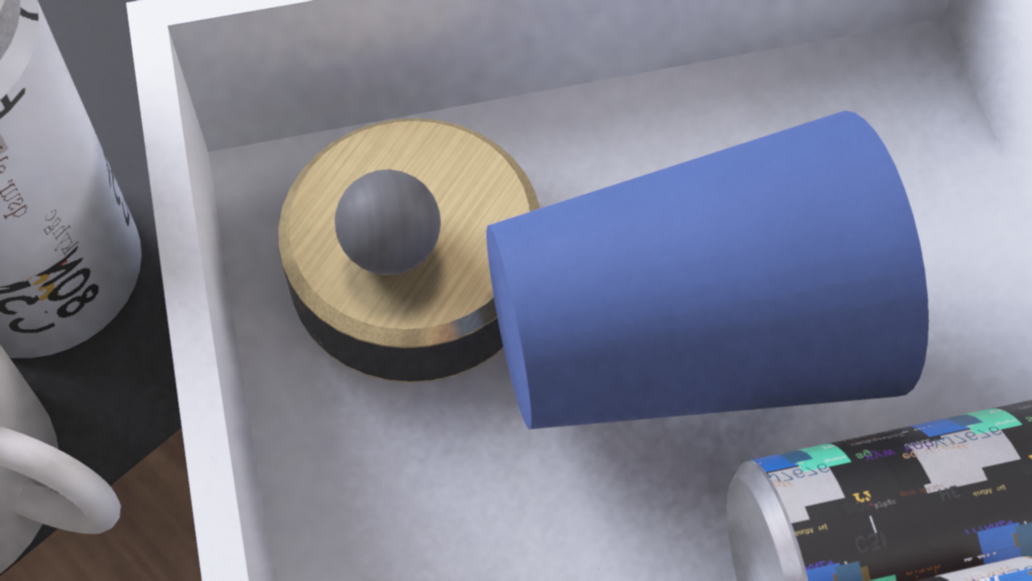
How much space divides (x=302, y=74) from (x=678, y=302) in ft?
0.558

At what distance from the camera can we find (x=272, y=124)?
1.695 feet

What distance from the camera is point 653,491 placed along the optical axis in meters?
0.464

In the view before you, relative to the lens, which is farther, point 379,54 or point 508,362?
point 379,54

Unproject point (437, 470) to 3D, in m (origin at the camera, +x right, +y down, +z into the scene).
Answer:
(-0.025, 0.057, 0.467)

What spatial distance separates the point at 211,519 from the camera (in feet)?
1.258

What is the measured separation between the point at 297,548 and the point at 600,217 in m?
0.143

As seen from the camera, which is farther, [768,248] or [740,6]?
[740,6]

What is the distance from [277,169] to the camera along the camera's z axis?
1.703 ft

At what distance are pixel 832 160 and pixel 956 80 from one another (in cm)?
15.8

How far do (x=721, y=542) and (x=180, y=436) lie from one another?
0.578 feet

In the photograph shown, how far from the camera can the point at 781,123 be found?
0.530 m

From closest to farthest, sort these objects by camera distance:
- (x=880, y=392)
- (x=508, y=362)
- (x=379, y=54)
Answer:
1. (x=880, y=392)
2. (x=508, y=362)
3. (x=379, y=54)

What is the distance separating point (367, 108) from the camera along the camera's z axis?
521 millimetres

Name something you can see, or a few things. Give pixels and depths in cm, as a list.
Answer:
- cup (717, 285): 39.7 cm

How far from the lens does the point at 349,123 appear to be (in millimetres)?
527

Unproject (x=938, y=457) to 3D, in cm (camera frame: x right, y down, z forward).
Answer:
(11.6, 4.6, 40.3)

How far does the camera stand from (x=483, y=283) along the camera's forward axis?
1.505 feet
